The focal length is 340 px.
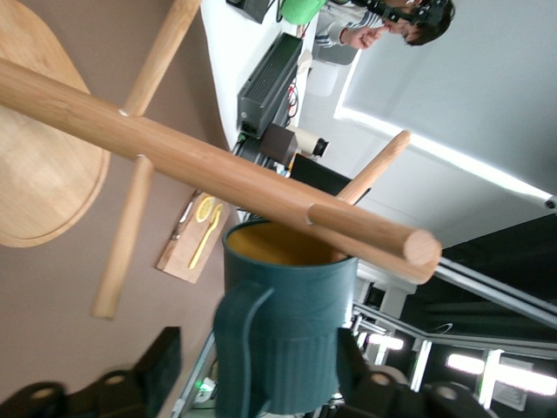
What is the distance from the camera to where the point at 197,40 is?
1.461 ft

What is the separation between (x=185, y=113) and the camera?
0.503 m

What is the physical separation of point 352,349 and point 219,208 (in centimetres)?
75.8

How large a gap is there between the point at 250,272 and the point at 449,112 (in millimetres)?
3213

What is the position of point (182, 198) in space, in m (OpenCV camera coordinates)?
(-0.187, -0.027, 0.636)

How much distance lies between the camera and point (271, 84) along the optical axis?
0.735 m

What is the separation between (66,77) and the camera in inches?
10.25

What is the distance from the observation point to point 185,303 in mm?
1027

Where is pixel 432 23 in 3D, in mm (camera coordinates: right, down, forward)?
(492, -612, 1084)

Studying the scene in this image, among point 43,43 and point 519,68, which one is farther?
point 519,68

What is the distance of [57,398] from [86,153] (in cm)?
27.5

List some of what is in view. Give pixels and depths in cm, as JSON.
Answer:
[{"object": "cup", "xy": [296, 331], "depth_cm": 16.9}, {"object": "pole", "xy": [174, 152], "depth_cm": 16.5}]

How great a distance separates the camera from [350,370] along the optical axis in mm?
119

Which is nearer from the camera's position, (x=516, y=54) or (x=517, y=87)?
(x=516, y=54)

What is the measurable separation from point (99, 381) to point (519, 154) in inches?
144.64

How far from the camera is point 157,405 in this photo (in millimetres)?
125

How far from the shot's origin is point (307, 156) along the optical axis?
1249 millimetres

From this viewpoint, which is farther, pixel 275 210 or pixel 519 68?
pixel 519 68
